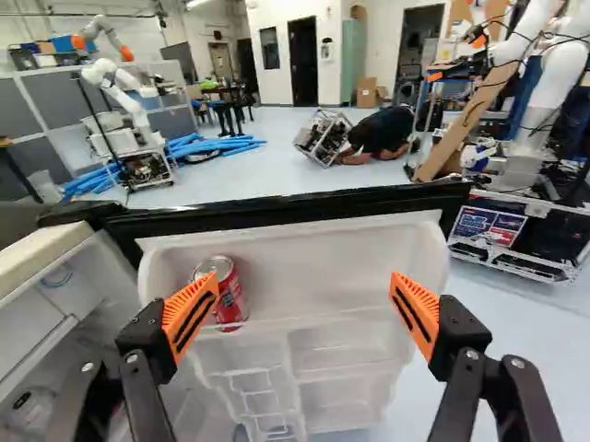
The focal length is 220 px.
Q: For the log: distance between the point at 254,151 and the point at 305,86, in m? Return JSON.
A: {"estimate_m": 4.33}
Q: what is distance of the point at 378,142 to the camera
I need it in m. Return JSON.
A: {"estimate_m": 2.45}
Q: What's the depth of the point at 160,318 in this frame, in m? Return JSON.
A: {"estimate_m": 0.12}
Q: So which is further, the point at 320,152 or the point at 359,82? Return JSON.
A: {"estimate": "point at 359,82"}
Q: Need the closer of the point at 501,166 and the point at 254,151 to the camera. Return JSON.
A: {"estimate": "point at 501,166"}
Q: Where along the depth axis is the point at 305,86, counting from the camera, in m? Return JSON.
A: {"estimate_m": 6.31}
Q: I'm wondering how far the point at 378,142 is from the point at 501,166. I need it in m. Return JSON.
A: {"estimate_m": 1.52}
